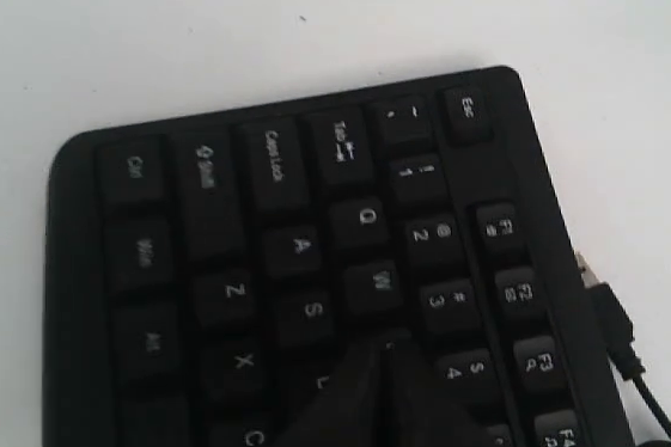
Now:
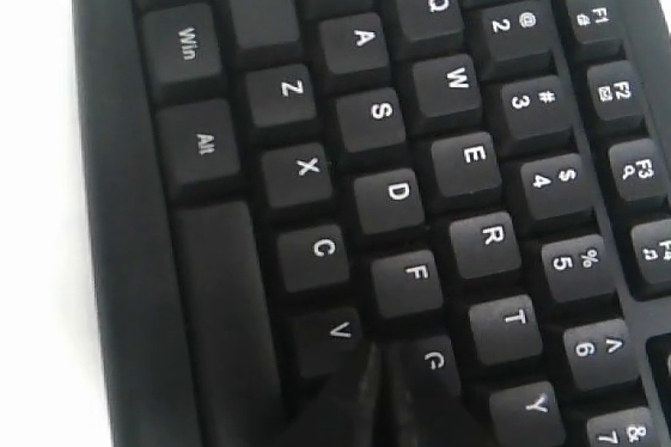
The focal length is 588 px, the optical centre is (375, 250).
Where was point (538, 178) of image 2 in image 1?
[452, 374]
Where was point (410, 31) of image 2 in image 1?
[342, 240]
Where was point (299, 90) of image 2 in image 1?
[241, 291]
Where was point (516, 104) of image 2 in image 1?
[432, 305]
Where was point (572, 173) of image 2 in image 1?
[482, 370]
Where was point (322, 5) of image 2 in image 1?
[266, 217]
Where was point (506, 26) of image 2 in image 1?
[425, 236]
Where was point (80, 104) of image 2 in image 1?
[44, 302]
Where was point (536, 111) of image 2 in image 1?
[450, 312]
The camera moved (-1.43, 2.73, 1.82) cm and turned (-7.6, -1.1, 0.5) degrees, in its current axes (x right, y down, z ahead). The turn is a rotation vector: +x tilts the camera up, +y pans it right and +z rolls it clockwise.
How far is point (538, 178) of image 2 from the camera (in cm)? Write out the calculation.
Same point in image 1: (452, 374)
Lens distortion: small
Corrected for the turn = (452, 374) rotated by (7.6, 1.1, -0.5) degrees = (463, 294)
Parallax in y = 294 − 178 = 116 px
Pixels from centre = 294 − 250 = 44 px
Depth = (focal length × move down − pixels from centre × move ahead) / parallax = (588 × 2.73 − 44 × 1.82) / 116 = (1605.24 − 80.08) / 116 = 1525.16 / 116 = 13.1 cm
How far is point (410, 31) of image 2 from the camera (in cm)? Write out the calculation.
Same point in image 1: (342, 240)
Lens distortion: small
Corrected for the turn = (342, 240) rotated by (7.6, 1.1, -0.5) degrees = (353, 162)
Parallax in y = 162 − 31 = 131 px
Pixels from centre = 162 − 250 = -88 px
Depth = (focal length × move down − pixels from centre × move ahead) / parallax = (588 × 2.73 − (-88) × 1.82) / 131 = (1605.24 − (-160.16)) / 131 = 1765.4 / 131 = 13.5 cm
